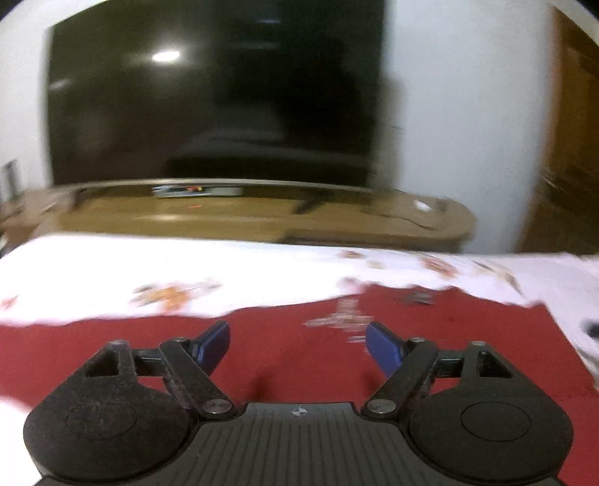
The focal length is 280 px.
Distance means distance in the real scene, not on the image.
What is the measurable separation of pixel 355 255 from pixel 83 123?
896mm

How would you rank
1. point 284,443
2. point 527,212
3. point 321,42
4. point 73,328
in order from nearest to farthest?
point 284,443, point 73,328, point 321,42, point 527,212

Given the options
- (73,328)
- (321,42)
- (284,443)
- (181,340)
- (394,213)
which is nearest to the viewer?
(284,443)

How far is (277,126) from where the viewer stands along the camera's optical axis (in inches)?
27.76

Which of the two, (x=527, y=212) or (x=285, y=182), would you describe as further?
(x=527, y=212)

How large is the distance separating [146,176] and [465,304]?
85.3 cm

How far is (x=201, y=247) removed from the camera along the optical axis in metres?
0.34

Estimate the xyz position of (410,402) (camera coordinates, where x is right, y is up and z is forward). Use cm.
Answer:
(2.9, -3.8, 6.3)

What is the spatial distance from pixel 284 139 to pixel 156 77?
42.6cm

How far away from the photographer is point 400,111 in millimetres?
923

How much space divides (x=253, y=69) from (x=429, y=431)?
79.7 centimetres

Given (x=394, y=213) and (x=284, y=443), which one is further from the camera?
(x=394, y=213)

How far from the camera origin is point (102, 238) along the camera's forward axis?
32.3 centimetres

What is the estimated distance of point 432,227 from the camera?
731 mm

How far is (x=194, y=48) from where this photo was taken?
1.820ft

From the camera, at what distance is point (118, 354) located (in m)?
0.08

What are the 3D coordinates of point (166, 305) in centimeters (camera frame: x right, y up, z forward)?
(-12.3, -4.4, 23.4)

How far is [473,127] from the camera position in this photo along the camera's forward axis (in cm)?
94.9

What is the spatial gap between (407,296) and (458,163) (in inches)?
41.48

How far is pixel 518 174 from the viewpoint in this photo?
1.05 meters

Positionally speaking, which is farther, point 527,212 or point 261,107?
point 527,212

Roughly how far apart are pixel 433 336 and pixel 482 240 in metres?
1.30

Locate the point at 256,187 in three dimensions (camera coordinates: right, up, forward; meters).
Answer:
(-0.128, 0.208, 0.794)
